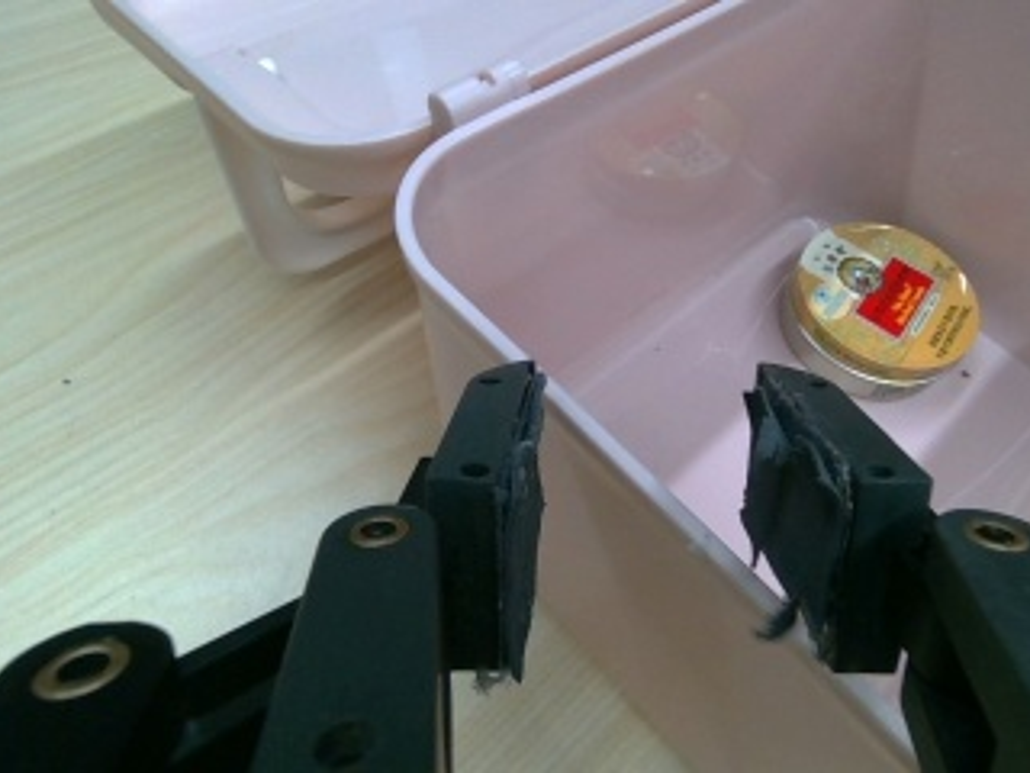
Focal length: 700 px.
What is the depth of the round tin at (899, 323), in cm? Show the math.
Real size ≈ 6.6 cm
Edges: (799, 262), (958, 360)
Apparent size = sqrt((958 - 799)^2 + (360 - 262)^2) = 187 px
Depth = focal length * real size / apparent size = 700 * 6.6 / 187 = 24.7 cm
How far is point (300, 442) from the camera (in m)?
0.232
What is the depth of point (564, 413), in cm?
9.2
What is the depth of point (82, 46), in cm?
32.2
